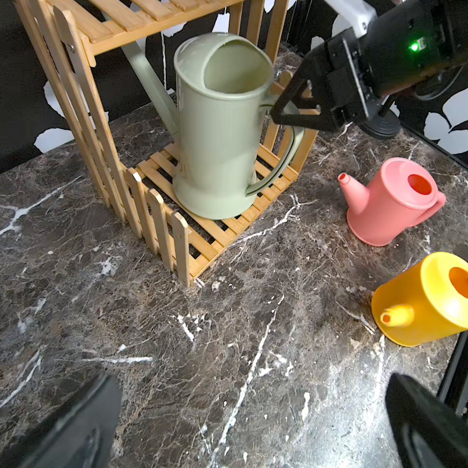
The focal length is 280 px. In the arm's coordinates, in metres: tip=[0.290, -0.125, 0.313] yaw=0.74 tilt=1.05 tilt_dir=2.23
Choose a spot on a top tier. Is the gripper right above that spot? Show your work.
Top tier: at (158, 16)
Where the gripper would land: (218, 412)
Error right in the picture ~ -0.081 m
Error up in the picture ~ 0.269 m
Picture right, in the arm's axes = (cos(yaw), sin(yaw)) = (cos(0.74), sin(0.74)) = (0.738, 0.674)
Picture up, in the arm's axes = (-sin(yaw), cos(yaw)) = (-0.674, 0.738)
Move = error right * picture right + error up * picture up = -0.081 * (0.738, 0.674) + 0.269 * (-0.674, 0.738) = (-0.241, 0.144) m
Goal = tip + move = (0.290, -0.125) + (-0.241, 0.144) = (0.049, 0.019) m
Length of the move = sqrt((-0.241)**2 + 0.144**2) = 0.281 m
Lined up (within 0.02 m)? 0.281 >= 0.02, so no
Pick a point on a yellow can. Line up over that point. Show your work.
Yellow can: at (430, 303)
Where the gripper would land: (218, 412)
Error right in the picture ~ 0.247 m
Error up in the picture ~ 0.103 m
Picture right, in the arm's axes = (cos(yaw), sin(yaw)) = (cos(0.74), sin(0.74)) = (0.738, 0.674)
Picture up, in the arm's axes = (-sin(yaw), cos(yaw)) = (-0.674, 0.738)
Move = error right * picture right + error up * picture up = 0.247 * (0.738, 0.674) + 0.103 * (-0.674, 0.738) = (0.113, 0.242) m
Goal = tip + move = (0.290, -0.125) + (0.113, 0.242) = (0.403, 0.117) m
Length of the move = sqrt(0.113**2 + 0.242**2) = 0.267 m
Lined up before the move (within 0.02 m)? 0.267 >= 0.02, so no
